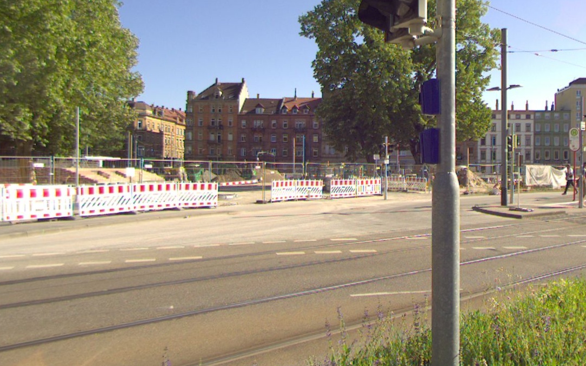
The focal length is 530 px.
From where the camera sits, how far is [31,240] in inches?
478

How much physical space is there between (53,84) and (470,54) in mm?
39237

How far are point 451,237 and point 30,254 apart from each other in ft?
26.4

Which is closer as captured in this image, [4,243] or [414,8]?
[414,8]

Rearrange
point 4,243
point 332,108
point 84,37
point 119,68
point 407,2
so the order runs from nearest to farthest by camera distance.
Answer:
point 407,2, point 4,243, point 84,37, point 119,68, point 332,108

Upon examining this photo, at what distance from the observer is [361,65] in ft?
159

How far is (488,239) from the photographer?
1068 cm

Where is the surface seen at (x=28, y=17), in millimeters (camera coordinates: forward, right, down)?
(25838, -11855, -7273)

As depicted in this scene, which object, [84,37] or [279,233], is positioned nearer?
[279,233]

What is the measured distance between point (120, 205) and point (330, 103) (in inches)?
1384

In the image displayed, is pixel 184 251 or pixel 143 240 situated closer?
pixel 184 251

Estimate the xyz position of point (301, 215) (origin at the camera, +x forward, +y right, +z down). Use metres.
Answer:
(17.20, 0.33, 1.00)

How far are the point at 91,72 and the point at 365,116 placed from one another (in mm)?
26106

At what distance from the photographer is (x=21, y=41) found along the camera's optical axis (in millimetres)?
30595

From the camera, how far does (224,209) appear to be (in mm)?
21594

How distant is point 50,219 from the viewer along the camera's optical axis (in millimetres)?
17039

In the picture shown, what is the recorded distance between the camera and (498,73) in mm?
21379

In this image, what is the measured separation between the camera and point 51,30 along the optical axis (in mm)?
27250

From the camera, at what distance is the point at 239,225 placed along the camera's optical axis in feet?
46.6

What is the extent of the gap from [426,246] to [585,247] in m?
3.00

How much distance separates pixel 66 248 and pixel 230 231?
344 centimetres

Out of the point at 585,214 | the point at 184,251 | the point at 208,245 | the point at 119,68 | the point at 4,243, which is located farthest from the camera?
the point at 119,68

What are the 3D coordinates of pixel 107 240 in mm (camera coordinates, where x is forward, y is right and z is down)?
(11599, -3732, 1112)
